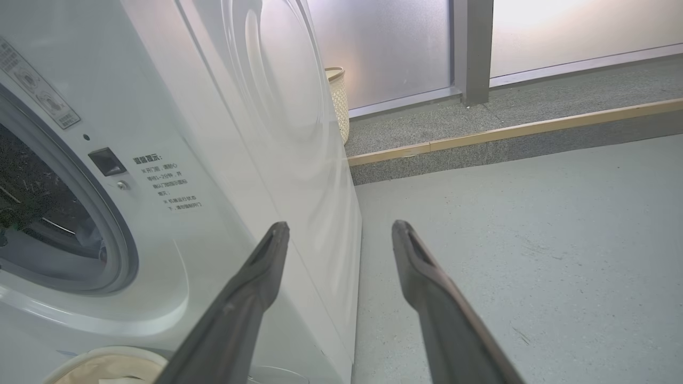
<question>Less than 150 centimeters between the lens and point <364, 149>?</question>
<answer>yes</answer>
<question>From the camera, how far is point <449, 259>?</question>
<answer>about 57.7 centimeters</answer>
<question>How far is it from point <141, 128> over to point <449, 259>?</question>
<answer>about 58.8 centimeters</answer>
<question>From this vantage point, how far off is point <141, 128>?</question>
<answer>about 15.8 centimeters</answer>
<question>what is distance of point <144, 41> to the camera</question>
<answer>about 13.3 centimeters</answer>
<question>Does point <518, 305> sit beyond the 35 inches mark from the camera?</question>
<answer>no</answer>
